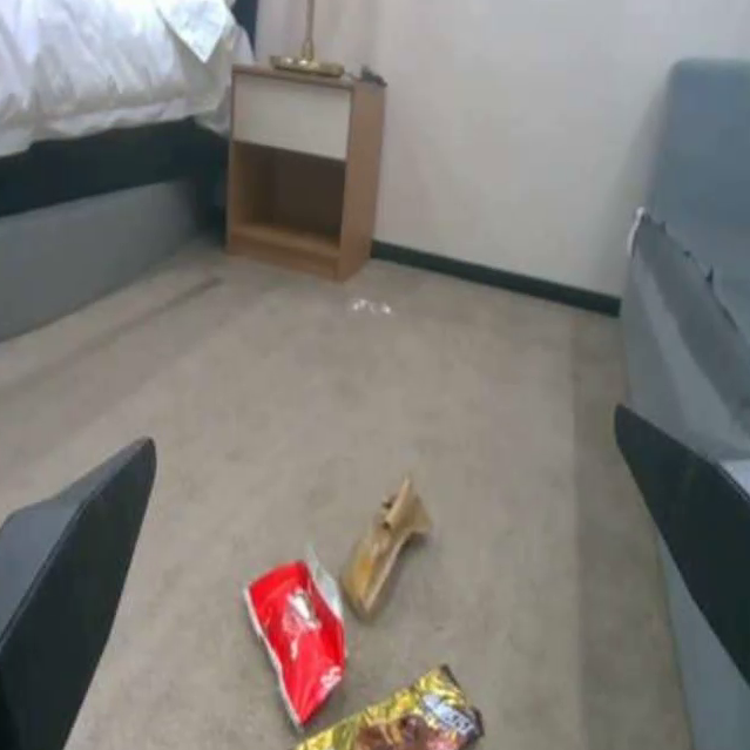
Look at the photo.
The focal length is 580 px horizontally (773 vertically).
The breadth of the red snack wrapper at (292, 601) is about 0.087 metres.
End to end, the red snack wrapper at (292, 601) spans about 0.144 metres.
As for the red snack wrapper at (292, 601) and the gold-brown snack wrapper at (386, 748), the farther away is the red snack wrapper.
